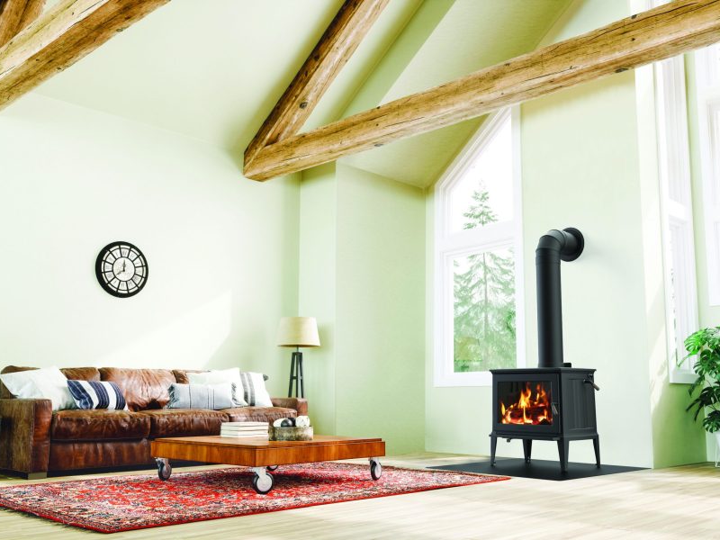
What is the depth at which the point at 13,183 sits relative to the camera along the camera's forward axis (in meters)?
5.81

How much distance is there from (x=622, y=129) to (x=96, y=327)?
15.4ft

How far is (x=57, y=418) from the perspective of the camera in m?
4.94

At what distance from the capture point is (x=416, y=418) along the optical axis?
7.51 metres

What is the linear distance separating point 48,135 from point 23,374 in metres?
2.05

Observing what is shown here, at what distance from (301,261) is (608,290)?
3103mm

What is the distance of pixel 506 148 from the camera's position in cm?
728

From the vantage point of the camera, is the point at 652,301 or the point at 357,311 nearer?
the point at 652,301

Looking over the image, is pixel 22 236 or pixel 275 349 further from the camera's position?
pixel 275 349

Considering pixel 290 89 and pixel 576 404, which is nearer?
pixel 576 404

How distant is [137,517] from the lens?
3241 mm

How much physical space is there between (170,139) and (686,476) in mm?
5126

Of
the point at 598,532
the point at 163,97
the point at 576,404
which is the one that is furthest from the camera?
the point at 163,97

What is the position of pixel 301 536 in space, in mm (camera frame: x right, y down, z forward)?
(-227, 1042, 2878)

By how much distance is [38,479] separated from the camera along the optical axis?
482 cm

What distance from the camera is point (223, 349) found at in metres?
6.99

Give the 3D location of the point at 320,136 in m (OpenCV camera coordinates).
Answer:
(-0.35, -1.20, 6.64)

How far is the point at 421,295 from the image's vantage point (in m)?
7.79

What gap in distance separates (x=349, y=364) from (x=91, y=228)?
266 cm

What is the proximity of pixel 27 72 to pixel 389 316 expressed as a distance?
3980 millimetres

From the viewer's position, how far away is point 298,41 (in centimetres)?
670

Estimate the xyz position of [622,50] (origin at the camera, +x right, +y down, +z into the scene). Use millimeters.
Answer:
(1768, -1477, 4940)

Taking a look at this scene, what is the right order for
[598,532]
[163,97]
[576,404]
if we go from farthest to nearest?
[163,97]
[576,404]
[598,532]
